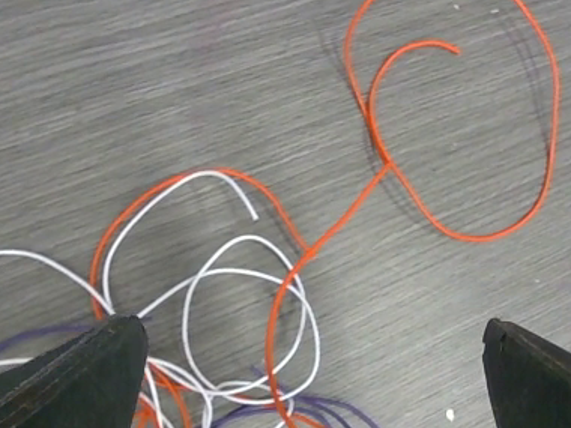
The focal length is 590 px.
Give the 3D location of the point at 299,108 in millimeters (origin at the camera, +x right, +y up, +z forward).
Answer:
(7, 48, 277)

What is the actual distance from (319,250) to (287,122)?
0.060 m

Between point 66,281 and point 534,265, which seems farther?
point 534,265

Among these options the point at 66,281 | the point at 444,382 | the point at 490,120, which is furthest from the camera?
the point at 490,120

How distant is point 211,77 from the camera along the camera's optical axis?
0.271 meters

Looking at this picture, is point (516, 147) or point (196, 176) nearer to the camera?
point (196, 176)

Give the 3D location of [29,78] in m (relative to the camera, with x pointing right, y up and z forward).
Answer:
(-0.106, 0.055, 0.256)

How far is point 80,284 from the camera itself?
250 millimetres

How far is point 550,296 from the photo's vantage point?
0.959ft

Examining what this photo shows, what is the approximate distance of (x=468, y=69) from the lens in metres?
0.297

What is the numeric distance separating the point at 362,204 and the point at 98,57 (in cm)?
13.2

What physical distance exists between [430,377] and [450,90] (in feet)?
0.465

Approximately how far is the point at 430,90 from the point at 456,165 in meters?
0.039

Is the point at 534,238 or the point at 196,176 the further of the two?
the point at 534,238

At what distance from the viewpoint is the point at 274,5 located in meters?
0.281

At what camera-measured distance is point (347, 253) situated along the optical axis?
0.898ft

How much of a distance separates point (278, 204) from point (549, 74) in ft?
0.533

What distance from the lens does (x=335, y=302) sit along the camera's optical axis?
0.270 meters

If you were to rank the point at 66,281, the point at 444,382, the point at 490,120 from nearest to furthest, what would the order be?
the point at 66,281, the point at 444,382, the point at 490,120

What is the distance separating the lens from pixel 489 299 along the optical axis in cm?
28.5

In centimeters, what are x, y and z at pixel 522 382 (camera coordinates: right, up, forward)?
(4.9, -3.5, 11.7)

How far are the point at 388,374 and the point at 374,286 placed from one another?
0.042m

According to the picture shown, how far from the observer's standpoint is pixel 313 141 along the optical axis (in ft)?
0.908
